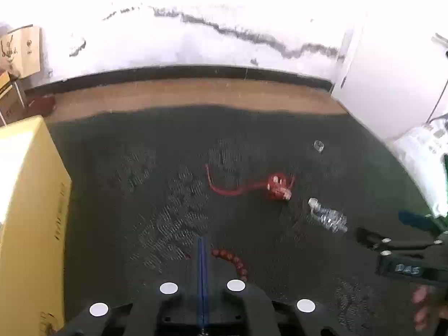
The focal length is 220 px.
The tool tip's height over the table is 9.6 centimetres.
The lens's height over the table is 21.9 centimetres.
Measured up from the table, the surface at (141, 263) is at 0.0 centimetres.
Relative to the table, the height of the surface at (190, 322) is 13.7 centimetres.
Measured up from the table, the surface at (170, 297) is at 13.5 centimetres.
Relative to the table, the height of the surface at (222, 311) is 13.5 centimetres.
